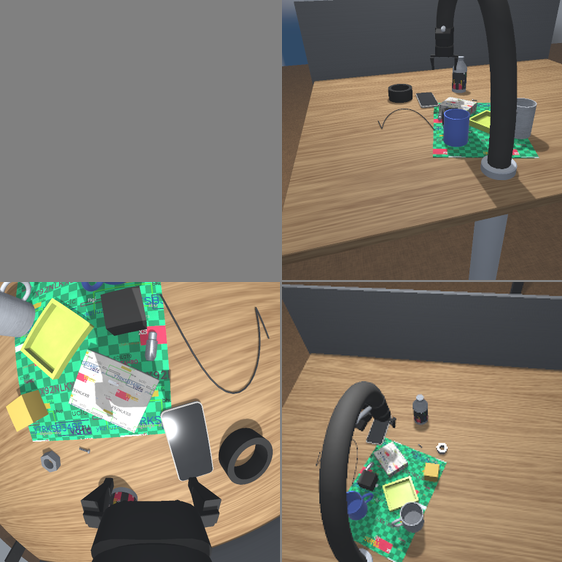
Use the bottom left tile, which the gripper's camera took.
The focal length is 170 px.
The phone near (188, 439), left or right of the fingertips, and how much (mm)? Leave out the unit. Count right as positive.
66
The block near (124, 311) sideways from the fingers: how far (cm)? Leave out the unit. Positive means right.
-3.4
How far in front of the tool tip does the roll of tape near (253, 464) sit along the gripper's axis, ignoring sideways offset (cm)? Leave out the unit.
12.7
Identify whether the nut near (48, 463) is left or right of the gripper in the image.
left
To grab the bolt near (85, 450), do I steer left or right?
left
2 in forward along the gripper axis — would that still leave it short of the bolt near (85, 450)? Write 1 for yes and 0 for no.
1
